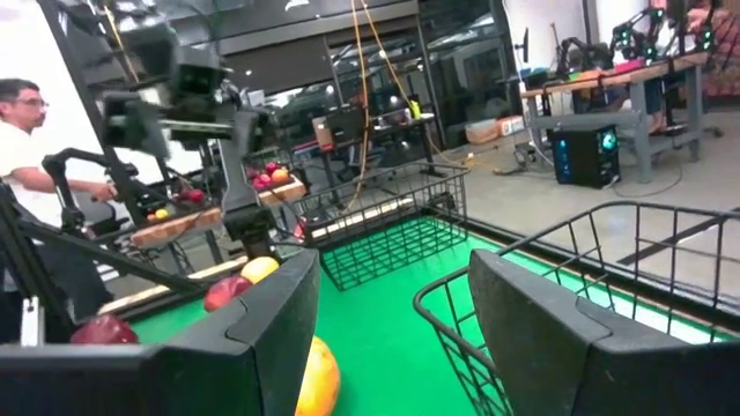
The spot at pixel (597, 175) and the spot at pixel (509, 86): which is further from the camera? Answer in a sentence.

The spot at pixel (509, 86) is further.

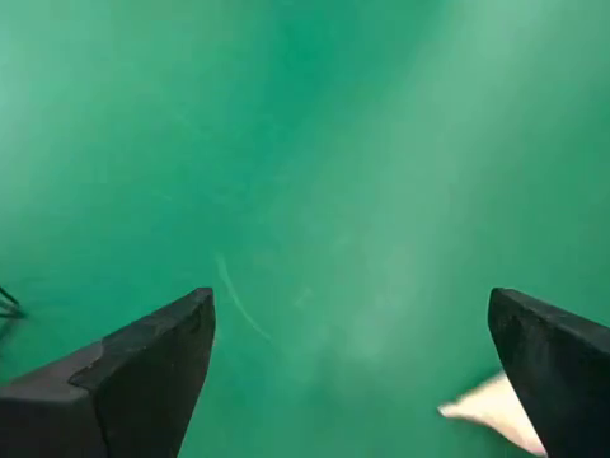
The spot at pixel (337, 401) and the spot at pixel (135, 55): which is further from the camera? Answer in a sentence.

The spot at pixel (135, 55) is further.

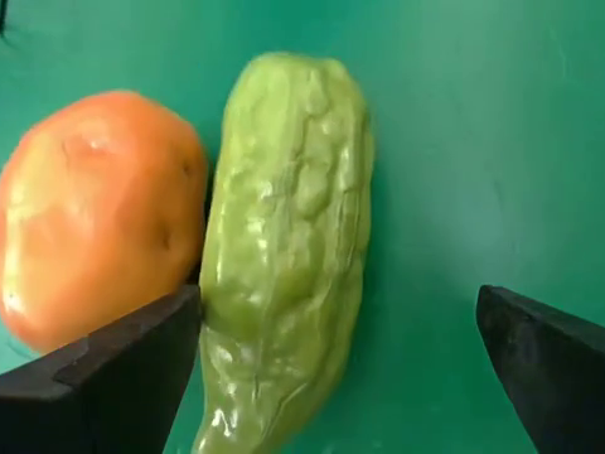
The orange fruit at pixel (93, 233) and the spot at pixel (446, 133): which is further from the camera? Answer in a sentence.

The spot at pixel (446, 133) is further.

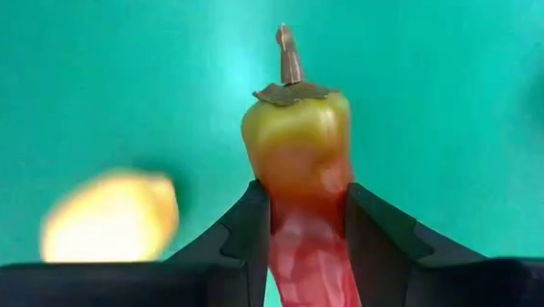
The spot at pixel (384, 90) and the red-and-yellow chilli pepper at pixel (300, 176): which is further from the camera? Answer in a sentence.

The spot at pixel (384, 90) is further.

